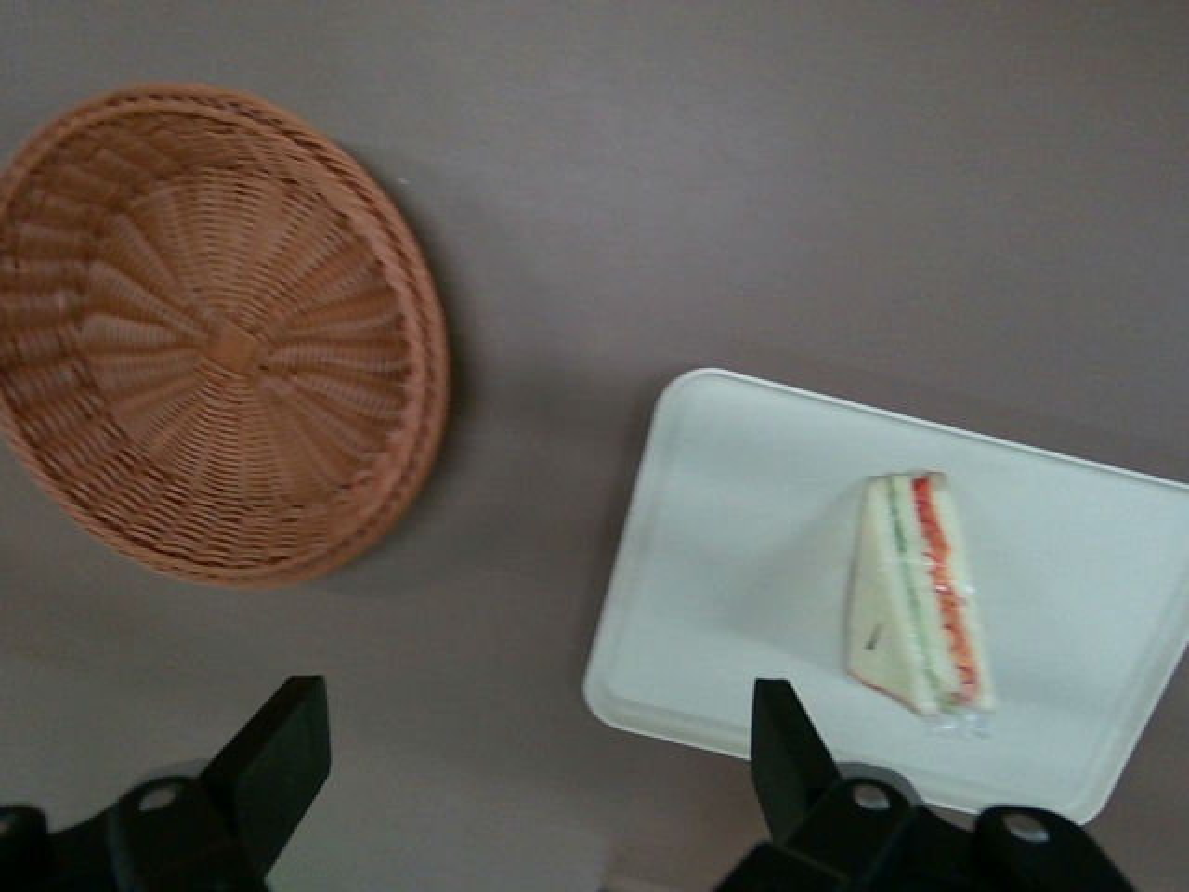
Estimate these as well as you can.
Looking at the image, the sandwich is positioned relative to the basket at (216, 335) in this vertical direction: down.
Horizontally in the image, the tray at (744, 558) is, relative to the basket at (216, 335), to the right.
Moving the basket at (216, 335) over to the sandwich requires a horizontal shift in the frame to the right.
Considering only the image's vertical axis, the way the basket at (216, 335) lies from the tray at (744, 558) is up.
